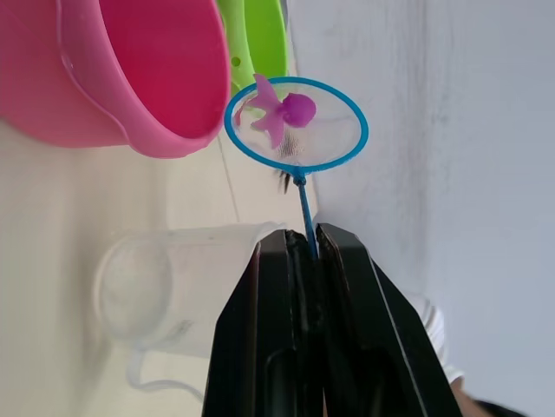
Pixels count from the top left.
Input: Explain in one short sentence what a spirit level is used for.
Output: A spirit level is used to check whether a surface is perfectly horizontal or vertical.
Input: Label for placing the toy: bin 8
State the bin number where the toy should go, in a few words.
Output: Bin 8
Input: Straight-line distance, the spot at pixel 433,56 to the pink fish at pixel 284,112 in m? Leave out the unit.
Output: 0.511
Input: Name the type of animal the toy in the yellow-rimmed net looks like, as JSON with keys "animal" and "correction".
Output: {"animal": "fish", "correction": "The net's rim is blue, not yellow."}
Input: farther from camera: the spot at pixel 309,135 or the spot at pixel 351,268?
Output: spot at pixel 309,135
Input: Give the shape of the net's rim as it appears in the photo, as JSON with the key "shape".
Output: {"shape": "oval"}
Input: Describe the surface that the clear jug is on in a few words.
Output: A pale, cream-coloured surface
